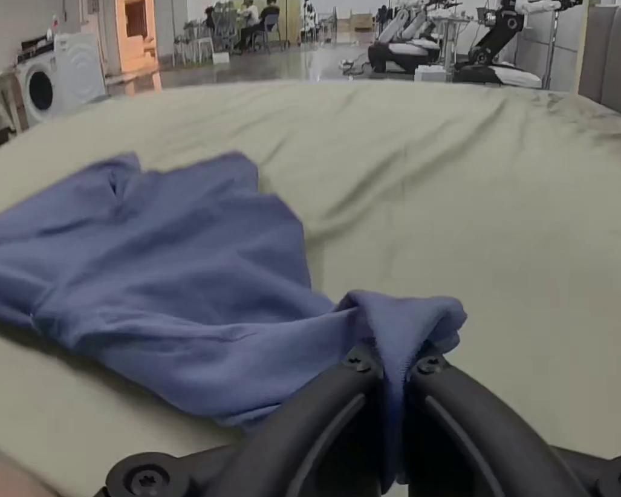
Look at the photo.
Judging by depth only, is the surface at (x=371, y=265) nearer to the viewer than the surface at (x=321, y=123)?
Yes

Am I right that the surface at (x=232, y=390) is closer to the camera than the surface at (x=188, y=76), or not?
Yes

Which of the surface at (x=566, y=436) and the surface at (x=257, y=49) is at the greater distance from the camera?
The surface at (x=257, y=49)

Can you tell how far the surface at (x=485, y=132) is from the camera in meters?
Approximately 0.537 metres

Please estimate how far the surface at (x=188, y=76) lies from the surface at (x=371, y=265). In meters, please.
Approximately 5.611 metres

